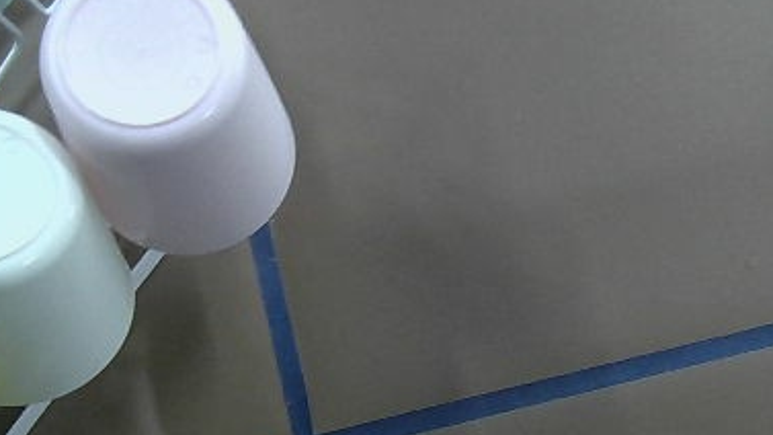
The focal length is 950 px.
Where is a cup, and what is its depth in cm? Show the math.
Position in the image: (171, 115)
Opposite edges: (75, 153), (260, 60)
Apparent size = √((260 - 75)² + (153 - 60)²) = 207 px
Physical size ≈ 6.0 cm
Distance from the camera = focal length · physical size / apparent size = 950 · 6.0 / 207 = 27.5 cm
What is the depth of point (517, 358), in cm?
41.0
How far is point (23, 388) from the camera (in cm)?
31.2
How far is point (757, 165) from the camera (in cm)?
42.1
